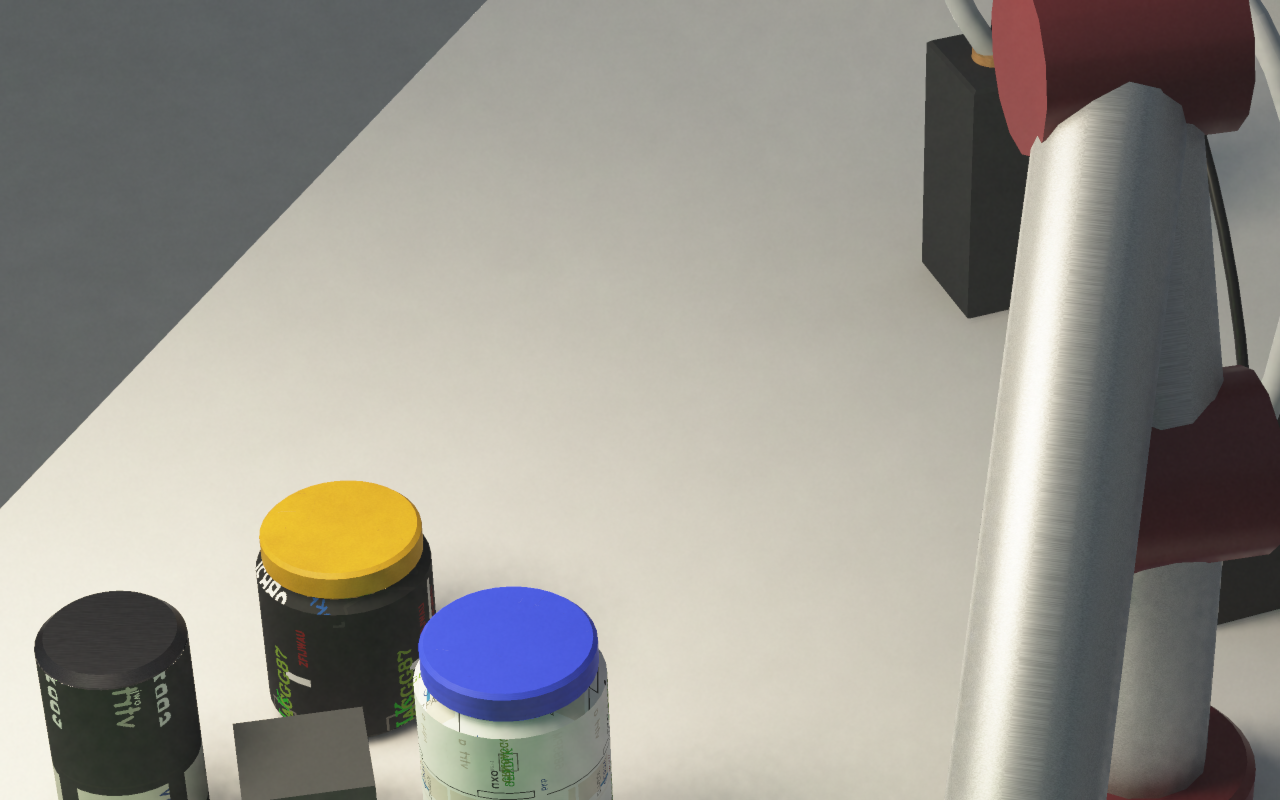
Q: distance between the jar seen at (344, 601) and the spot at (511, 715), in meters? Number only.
0.17
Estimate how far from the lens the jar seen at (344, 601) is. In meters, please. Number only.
1.59
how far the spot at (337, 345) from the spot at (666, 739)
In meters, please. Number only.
0.38
